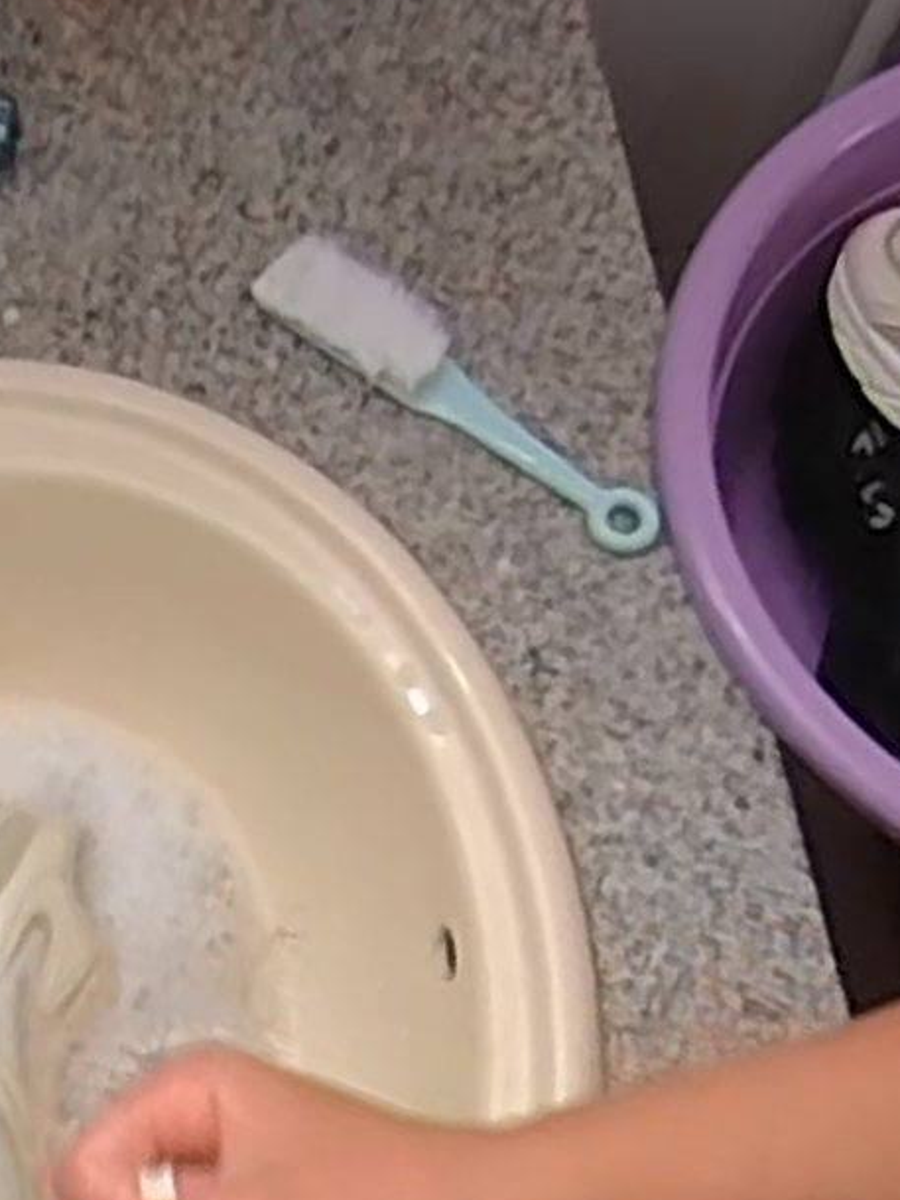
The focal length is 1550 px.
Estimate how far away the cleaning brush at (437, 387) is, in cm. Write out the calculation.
Edges: (272, 258), (661, 532)
Real size across the view ≈ 20.6 cm
Size in the image = √((661 - 272)² + (532 - 258)²) = 476 px
Depth = focal length × real size / size in the image = 1550 × 20.6 / 476 = 67.1 cm
